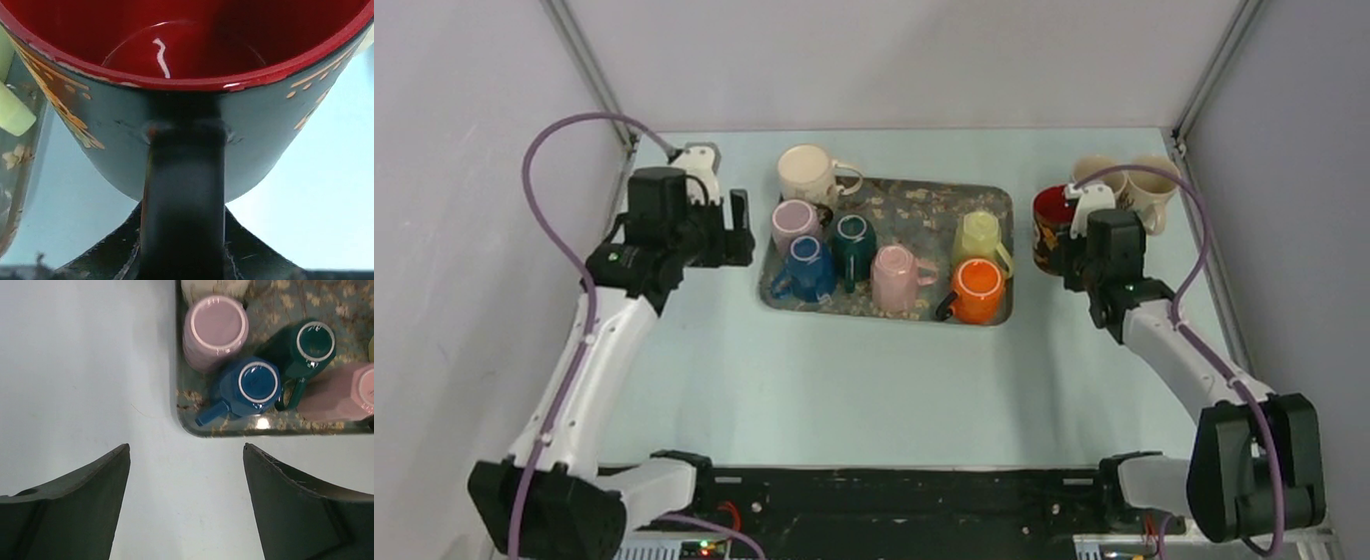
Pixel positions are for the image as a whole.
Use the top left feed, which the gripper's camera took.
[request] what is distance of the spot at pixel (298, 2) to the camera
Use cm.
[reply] 13.7 cm.
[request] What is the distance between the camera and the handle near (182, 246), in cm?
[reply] 8.0 cm.
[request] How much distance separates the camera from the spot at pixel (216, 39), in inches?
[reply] 6.7 in.
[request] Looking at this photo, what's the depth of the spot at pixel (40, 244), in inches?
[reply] 9.5 in.
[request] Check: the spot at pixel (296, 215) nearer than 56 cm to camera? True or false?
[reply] True.
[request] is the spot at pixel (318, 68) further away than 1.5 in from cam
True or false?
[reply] True.
